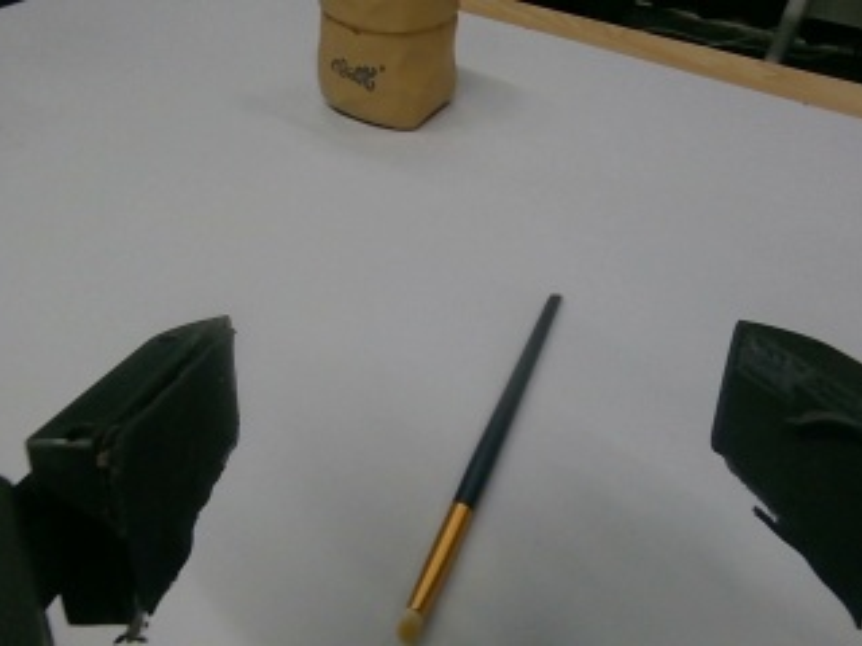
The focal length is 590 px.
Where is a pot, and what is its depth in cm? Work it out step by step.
Pixel: (386, 63)
Opposite edges: (319, 65), (453, 65)
Span in pixels = 453 - 319 = 134 px
True span ~ 8.0 cm
Depth = focal length * true span / span in pixels = 590 * 8.0 / 134 = 35.2 cm
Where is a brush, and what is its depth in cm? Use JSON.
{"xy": [483, 467], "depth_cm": 19.8}
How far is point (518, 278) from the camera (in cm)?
26.4
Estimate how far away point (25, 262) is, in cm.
28.0
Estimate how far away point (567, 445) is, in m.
0.207
